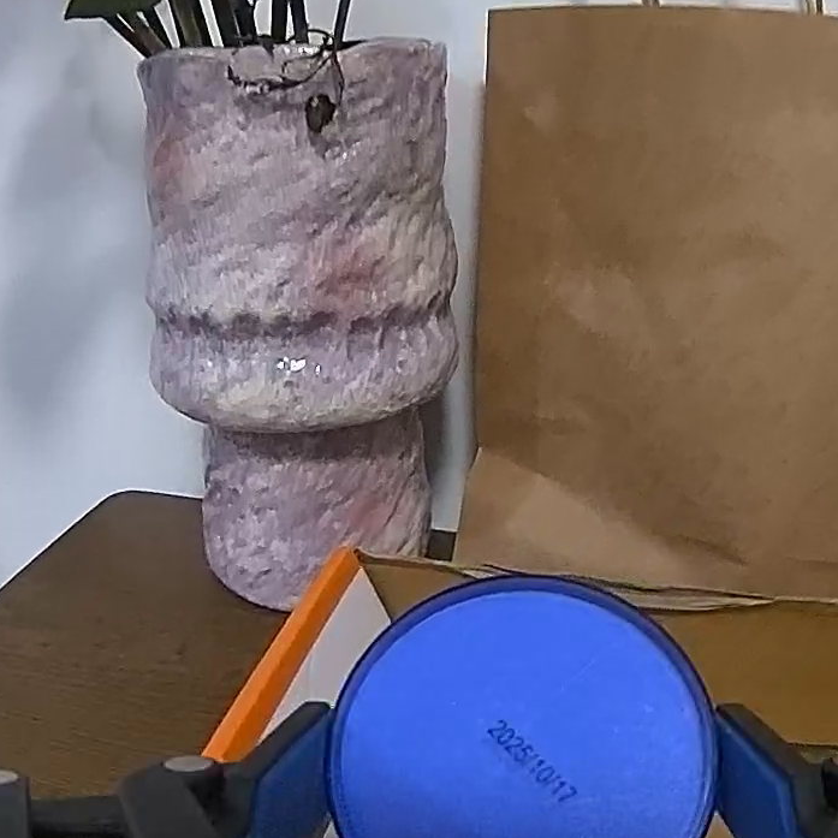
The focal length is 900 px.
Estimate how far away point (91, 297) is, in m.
0.466
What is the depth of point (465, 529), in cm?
40.1
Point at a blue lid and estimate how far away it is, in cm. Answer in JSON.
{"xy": [521, 770], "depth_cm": 13.3}
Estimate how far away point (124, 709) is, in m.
0.324
